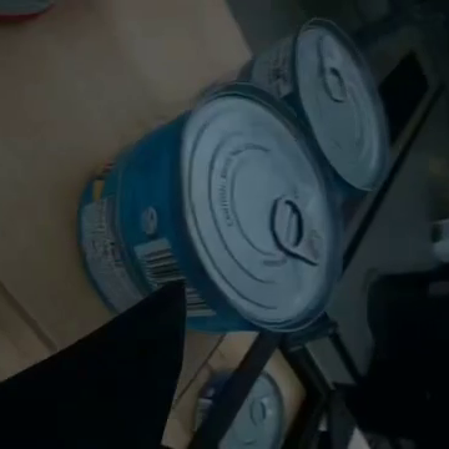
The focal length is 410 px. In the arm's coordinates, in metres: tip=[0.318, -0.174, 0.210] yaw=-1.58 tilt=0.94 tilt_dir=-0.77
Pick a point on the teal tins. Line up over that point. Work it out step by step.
Teal tins: pixel (211, 213)
Where the gripper would land: (235, 300)
Offset right in the image ≈ -0.009 m
Offset up in the image ≈ 0.025 m
Image right, in the arm's axes = (cos(yaw), sin(yaw)) = (cos(-1.58), sin(-1.58)) = (-0.009, -1.000)
Image up, in the arm's axes = (-sin(yaw), cos(yaw)) = (1.000, -0.009)
Move = offset right · image right + offset up · image up = -0.009 · (-0.009, -1.000) + 0.025 · (1.000, -0.009) = (0.025, 0.009) m
New position = tip + move = (0.318, -0.174) + (0.025, 0.009) = (0.343, -0.165) m
Distance to move = √(0.025² + 0.009²) = 0.027 m
Lined up already (within 0.02 m)? 0.027 ≥ 0.02, so no
